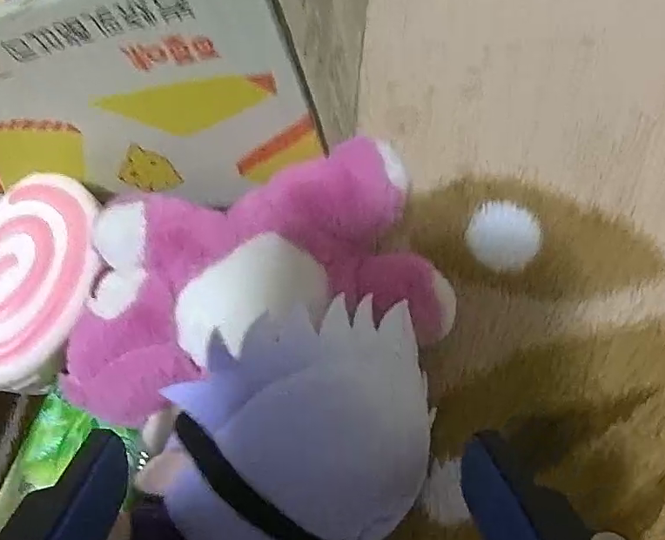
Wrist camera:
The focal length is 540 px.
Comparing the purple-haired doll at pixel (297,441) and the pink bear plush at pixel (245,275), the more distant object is the pink bear plush.
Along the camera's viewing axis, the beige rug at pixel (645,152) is eighteen centimetres out.
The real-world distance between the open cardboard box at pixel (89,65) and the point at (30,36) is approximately two centimetres.
